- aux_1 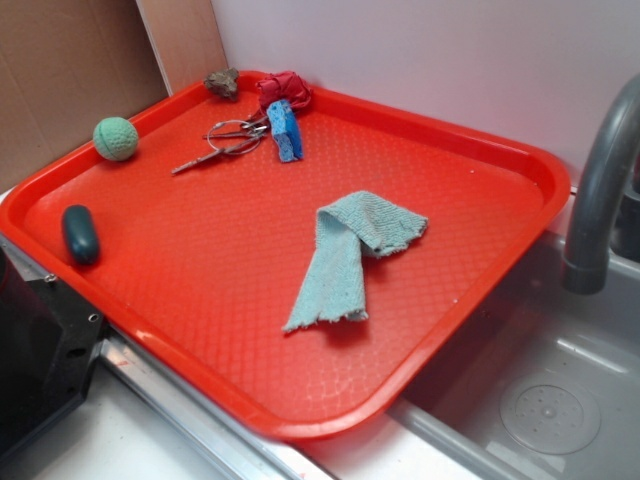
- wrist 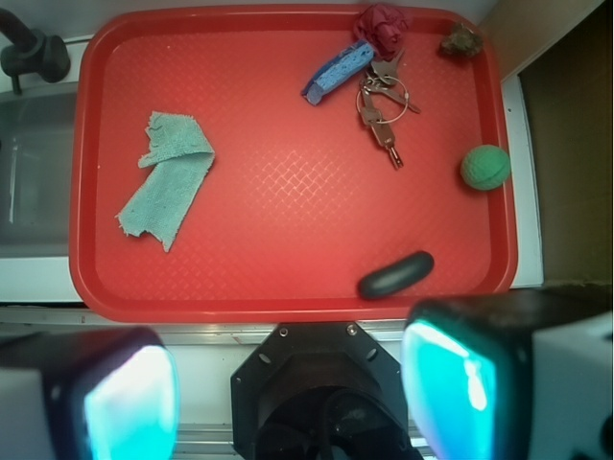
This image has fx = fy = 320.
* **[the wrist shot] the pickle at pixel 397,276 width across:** 1.0 in
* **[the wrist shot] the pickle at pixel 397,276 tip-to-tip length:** 3.0 in
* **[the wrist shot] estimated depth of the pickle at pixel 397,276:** 11.1 in
